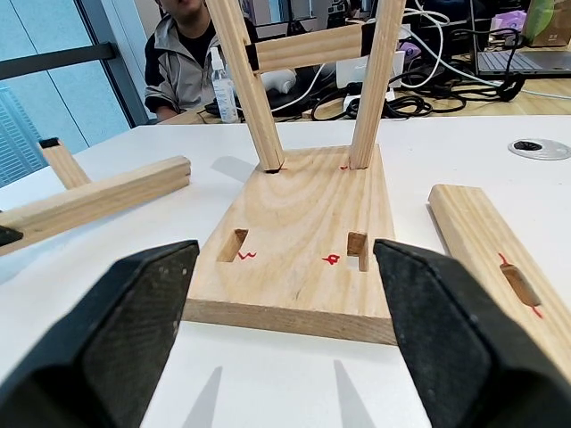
Compute the depth of the spot at pixel <437, 227> in camera coordinates. Give it in centimeters. Format: JSON -> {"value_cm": 21.9}
How far back from the lens is the spot at pixel <226, 179> (centimeters)? Format: JSON -> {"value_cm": 34.7}
How much distance lies between the spot at pixel <226, 179> and the spot at pixel <556, 99>, point to point (centimeters)? Format: JSON -> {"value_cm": 54.6}
the depth at the spot at pixel <150, 305> (centimeters)? Format: JSON -> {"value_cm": 7.0}
does the spot at pixel <556, 99> sit further than 90 cm away from the lens
Format: JSON -> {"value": false}
Between the spot at pixel <447, 293> and the spot at pixel <531, 103>, what's closest to the camera? Format: JSON -> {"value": "spot at pixel <447, 293>"}
Camera-to-spot at pixel <265, 271> range (centimeters)? Format: JSON -> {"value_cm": 17.1}
What's the straight distance from the spot at pixel <150, 305> over to the spot at pixel <447, 293> (centimeters)? Format: JSON -> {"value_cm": 7.1}
